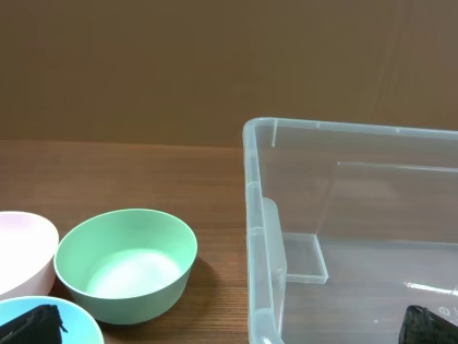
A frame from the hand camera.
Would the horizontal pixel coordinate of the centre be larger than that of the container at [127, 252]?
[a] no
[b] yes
b
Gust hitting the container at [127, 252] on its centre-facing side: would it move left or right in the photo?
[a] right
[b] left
b
